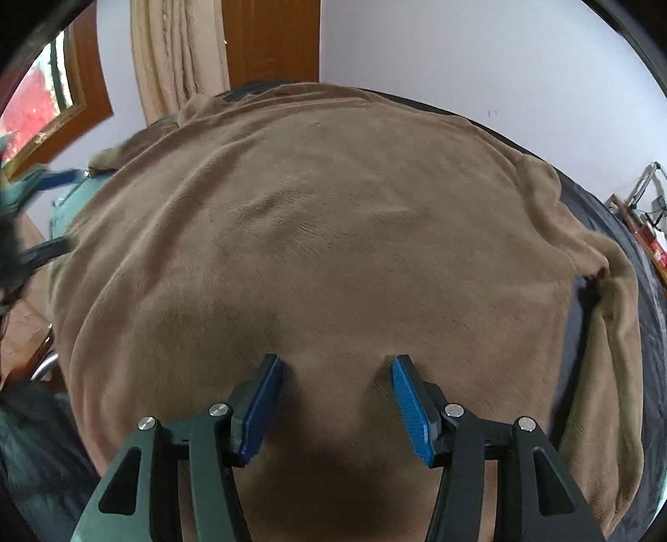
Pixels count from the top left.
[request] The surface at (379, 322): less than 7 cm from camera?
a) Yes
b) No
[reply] b
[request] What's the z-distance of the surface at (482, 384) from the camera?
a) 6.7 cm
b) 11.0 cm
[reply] b
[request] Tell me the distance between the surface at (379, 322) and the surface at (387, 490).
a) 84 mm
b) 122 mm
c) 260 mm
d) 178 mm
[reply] a
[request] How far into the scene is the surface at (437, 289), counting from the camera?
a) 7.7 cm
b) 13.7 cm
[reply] b
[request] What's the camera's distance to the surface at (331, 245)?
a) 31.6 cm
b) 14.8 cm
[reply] b
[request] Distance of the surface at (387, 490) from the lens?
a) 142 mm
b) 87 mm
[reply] b
